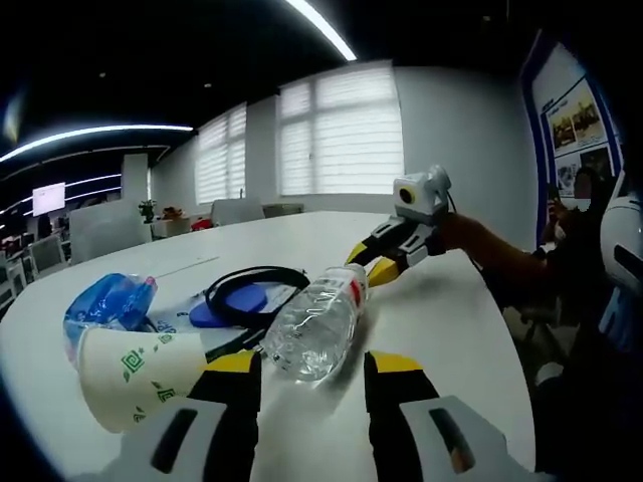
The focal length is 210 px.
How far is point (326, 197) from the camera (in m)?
2.485
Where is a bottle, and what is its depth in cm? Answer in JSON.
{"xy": [308, 336], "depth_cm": 13.1}
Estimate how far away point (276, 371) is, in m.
0.152
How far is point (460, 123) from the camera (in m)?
1.497
